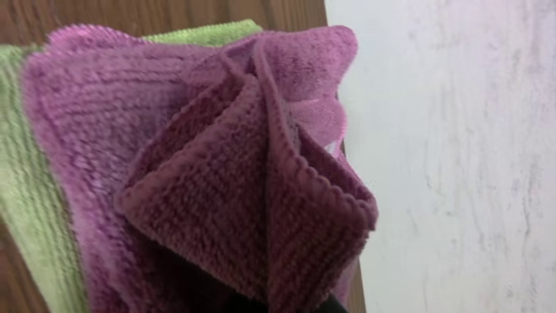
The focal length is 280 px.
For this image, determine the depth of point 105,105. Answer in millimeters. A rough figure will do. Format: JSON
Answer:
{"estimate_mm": 94}
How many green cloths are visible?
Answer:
There is one green cloth visible.
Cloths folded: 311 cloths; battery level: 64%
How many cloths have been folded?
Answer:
311 cloths have been folded.
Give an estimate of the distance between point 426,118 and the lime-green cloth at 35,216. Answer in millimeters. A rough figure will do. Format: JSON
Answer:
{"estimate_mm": 272}
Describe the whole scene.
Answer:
Soft, ribbed pinkish-purple fabric is bunched up in the middle of the view, with a lime-green cloth lying beneath it. Brown wood-grain surface shows at the left and top, and a pale, streaky white surface fills the right side.
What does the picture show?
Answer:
It shows a close view of folded pinkish-purple fabric over a lime-green cloth, beside a whitish surface.
